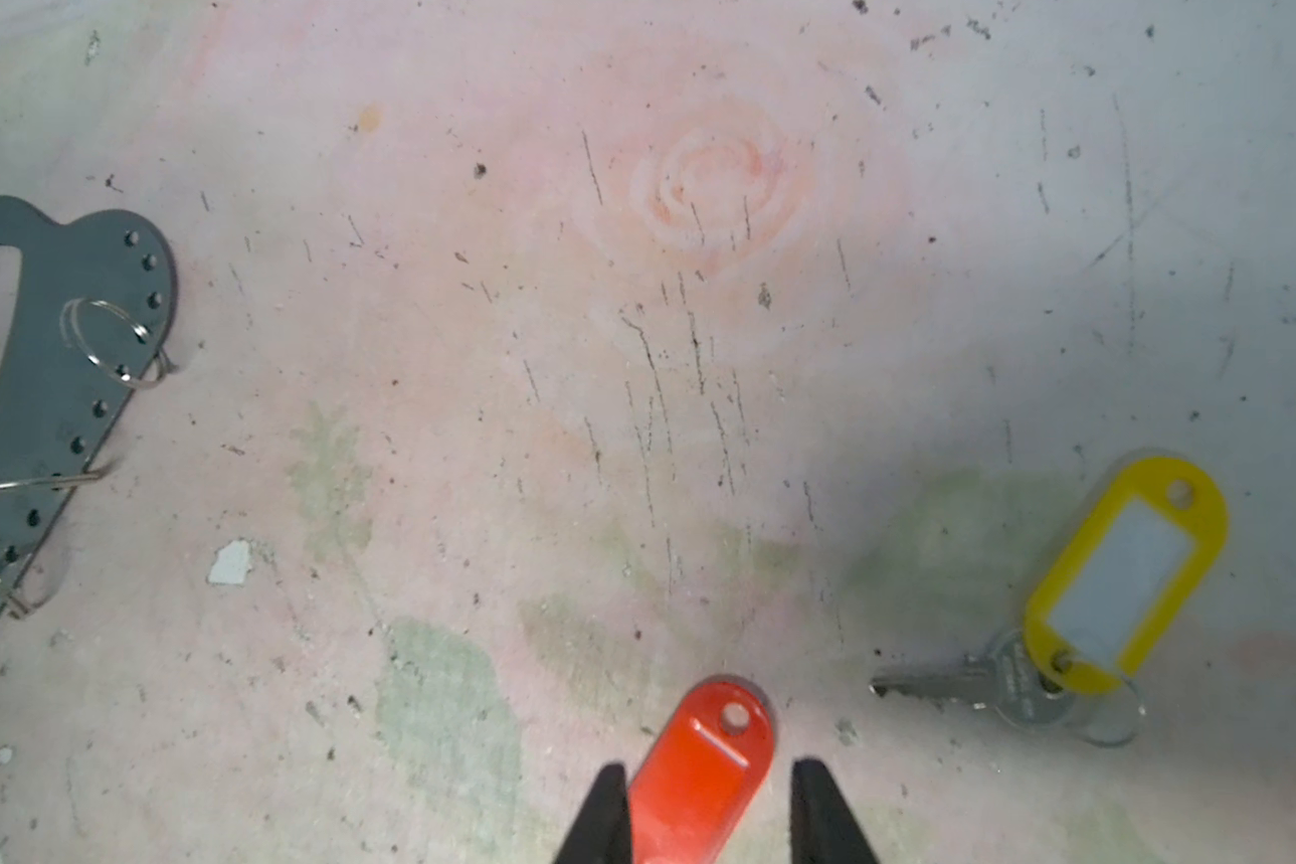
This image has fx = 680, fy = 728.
How far from the camera would you say the red-tagged key is, in mm?
Answer: 143 millimeters
Check the length of the yellow tag. I need it in mm.
Answer: 49 millimeters
